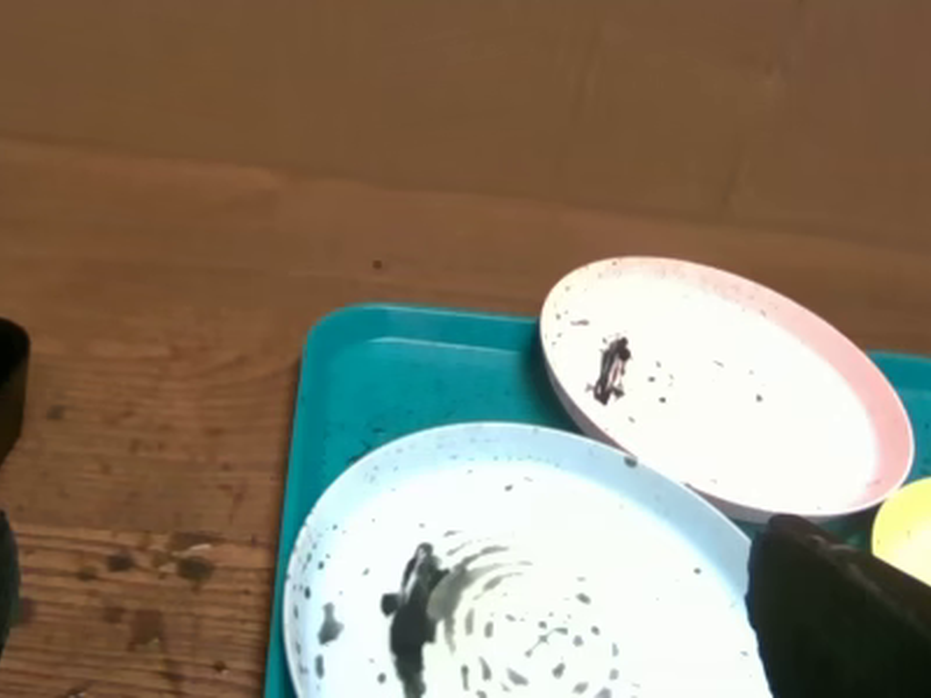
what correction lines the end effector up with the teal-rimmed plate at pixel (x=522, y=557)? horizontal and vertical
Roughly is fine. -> Right by 55 mm and down by 159 mm
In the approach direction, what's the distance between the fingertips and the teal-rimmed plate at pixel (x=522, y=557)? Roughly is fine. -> About 151 mm
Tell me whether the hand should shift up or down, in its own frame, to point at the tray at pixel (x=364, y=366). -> Down
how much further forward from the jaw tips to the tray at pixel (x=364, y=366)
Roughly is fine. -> About 266 mm
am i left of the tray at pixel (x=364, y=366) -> No
